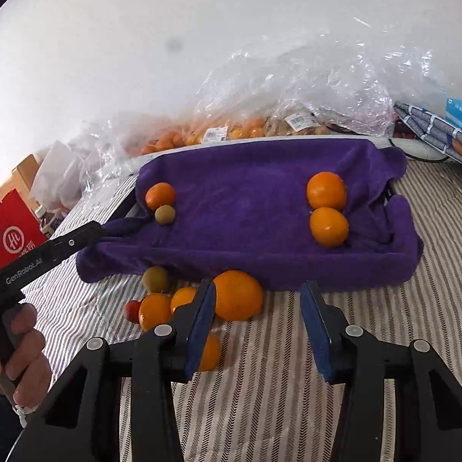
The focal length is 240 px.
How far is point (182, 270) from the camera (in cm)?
19.8
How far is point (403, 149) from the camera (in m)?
0.284
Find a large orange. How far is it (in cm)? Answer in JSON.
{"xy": [325, 191], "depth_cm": 21.6}
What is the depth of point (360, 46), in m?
0.248
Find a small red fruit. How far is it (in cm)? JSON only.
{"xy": [130, 309], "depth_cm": 17.5}
